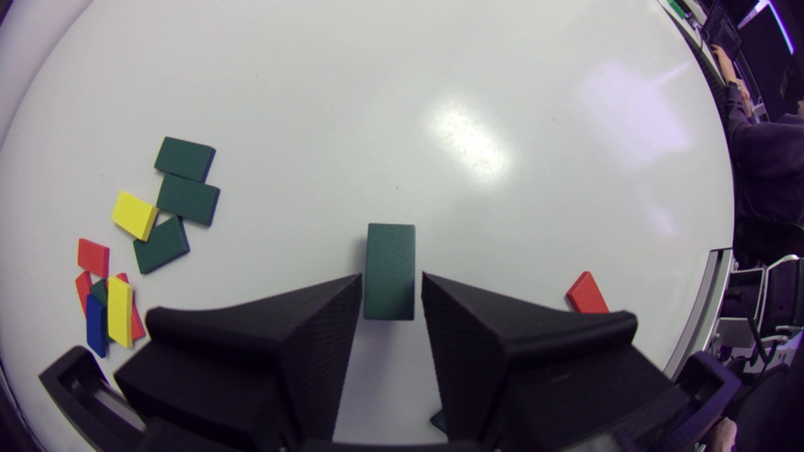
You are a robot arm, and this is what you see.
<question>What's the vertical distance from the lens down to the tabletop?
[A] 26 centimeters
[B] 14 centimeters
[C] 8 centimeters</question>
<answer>B</answer>
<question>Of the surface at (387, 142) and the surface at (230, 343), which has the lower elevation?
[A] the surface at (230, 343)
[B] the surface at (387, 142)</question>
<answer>B</answer>
